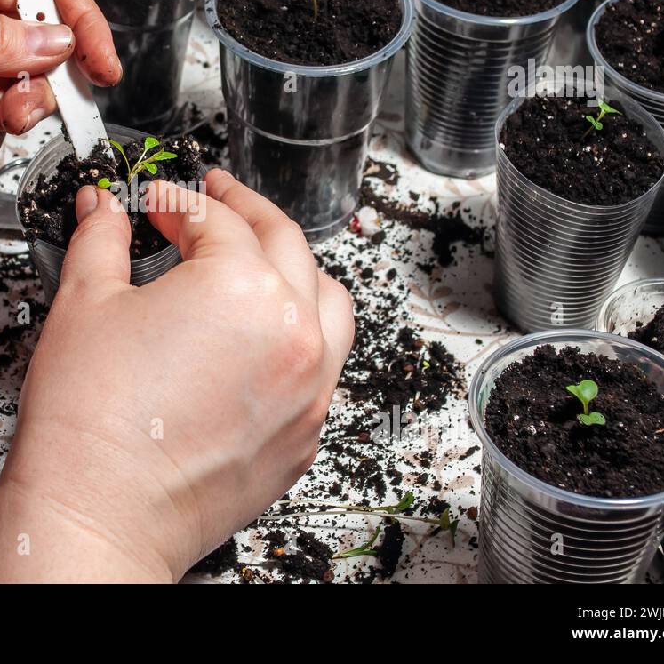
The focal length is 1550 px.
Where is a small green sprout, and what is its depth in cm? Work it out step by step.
Location: (142, 160)
Endpoints: (99, 180), (174, 152)
Apparent size = √((174 - 99)² + (180 - 152)²) = 80 px
Actual size ≈ 2.7 cm
Depth = focal length × actual size / apparent size = 1550 × 2.7 / 80 = 52.3 cm
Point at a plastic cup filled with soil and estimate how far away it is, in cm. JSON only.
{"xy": [305, 71], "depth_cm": 53.5}
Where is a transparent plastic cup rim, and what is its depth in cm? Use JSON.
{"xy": [559, 491], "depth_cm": 43.3}
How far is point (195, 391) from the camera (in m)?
0.430
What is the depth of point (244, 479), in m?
0.446
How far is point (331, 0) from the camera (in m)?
0.564
